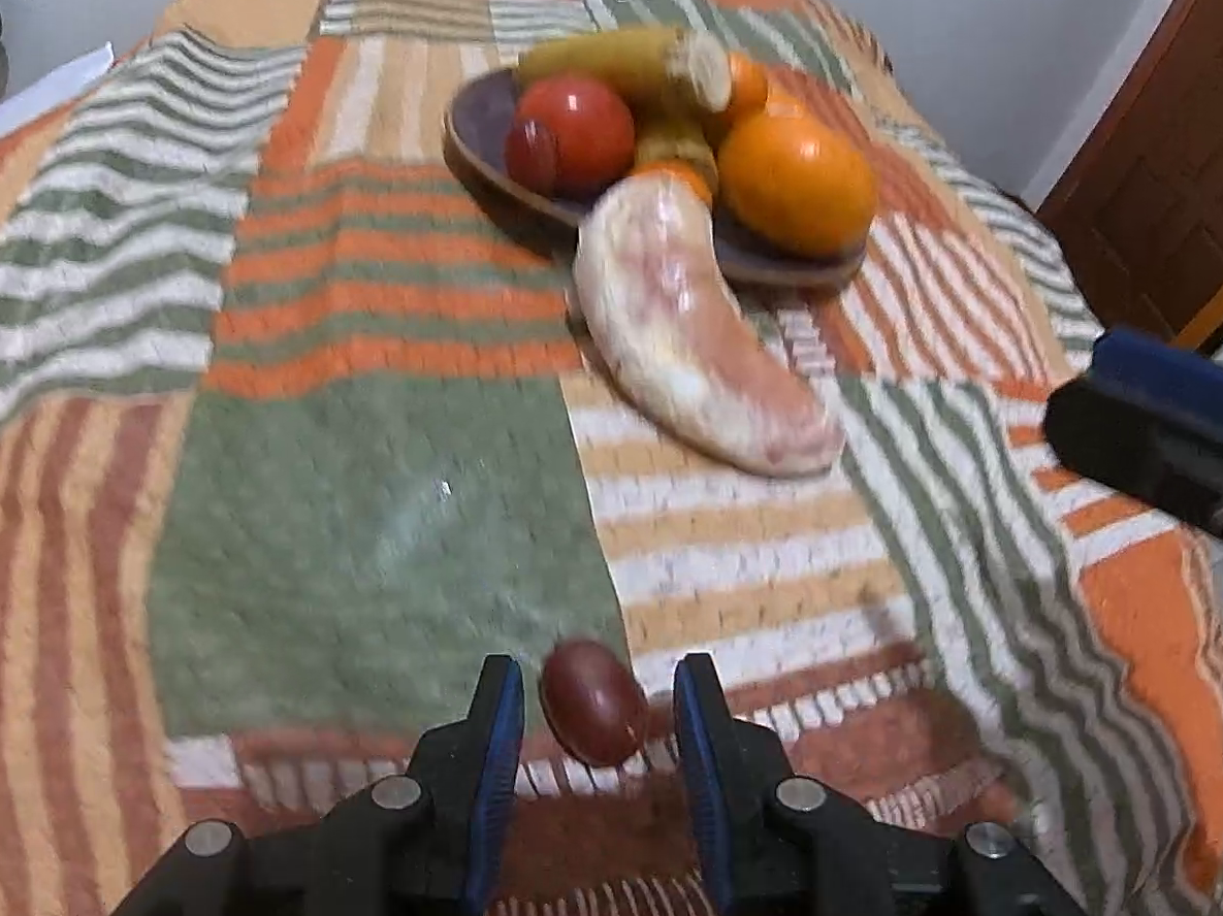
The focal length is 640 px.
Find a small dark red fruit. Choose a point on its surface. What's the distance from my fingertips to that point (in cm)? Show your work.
Where the fingertips would meet: pixel (602, 679), depth ≈ 13.1 cm
Small dark red fruit: pixel (596, 700), depth ≈ 12.3 cm
Ahead = object depth - fingertip depth = 12.3 - 13.1 = -0.8 cm
Right of the fingertips ≈ -0.1 cm
Down from the fingertips ≈ 0.2 cm
Straight-line distance = √(ahead² + right² + down²) = √((-0.8)² + (-0.1)² + 0.2²) = 0.8 cm
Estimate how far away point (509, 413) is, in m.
0.17
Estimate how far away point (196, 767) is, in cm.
10.0
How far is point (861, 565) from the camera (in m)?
0.17
